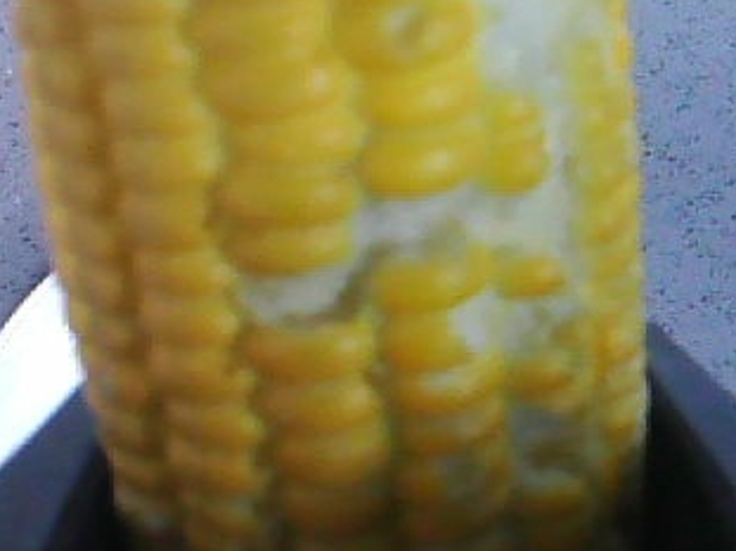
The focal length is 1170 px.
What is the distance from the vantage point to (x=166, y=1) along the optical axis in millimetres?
76

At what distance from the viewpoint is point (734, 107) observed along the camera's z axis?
17.37 inches

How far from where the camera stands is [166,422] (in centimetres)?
9.2

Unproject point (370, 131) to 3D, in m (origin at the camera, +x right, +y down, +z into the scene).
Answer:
(0.000, -0.010, 0.080)

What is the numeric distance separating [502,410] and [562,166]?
0.02 metres

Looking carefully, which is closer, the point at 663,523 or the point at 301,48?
the point at 301,48

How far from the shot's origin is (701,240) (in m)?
0.43

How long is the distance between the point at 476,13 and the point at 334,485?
37 mm

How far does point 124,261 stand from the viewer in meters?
0.09

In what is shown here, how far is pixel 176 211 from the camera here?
83 mm

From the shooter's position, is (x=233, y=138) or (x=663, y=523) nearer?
(x=233, y=138)

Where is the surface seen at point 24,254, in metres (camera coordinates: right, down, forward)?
(-0.125, -0.008, 0.430)

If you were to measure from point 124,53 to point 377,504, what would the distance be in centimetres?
3.9

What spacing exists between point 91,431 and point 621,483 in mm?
44

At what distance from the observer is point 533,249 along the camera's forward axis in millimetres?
87

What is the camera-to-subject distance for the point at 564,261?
3.50 inches

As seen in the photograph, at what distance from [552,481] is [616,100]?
30 mm

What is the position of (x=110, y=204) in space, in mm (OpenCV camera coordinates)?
(-19, -5, 84)

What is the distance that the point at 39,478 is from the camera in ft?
0.31
